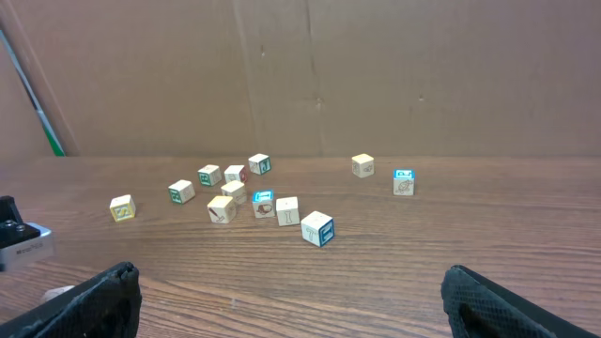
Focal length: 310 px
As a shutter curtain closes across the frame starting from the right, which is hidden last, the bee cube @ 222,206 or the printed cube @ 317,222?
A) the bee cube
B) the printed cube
A
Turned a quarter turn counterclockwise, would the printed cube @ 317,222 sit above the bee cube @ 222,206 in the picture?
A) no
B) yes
B
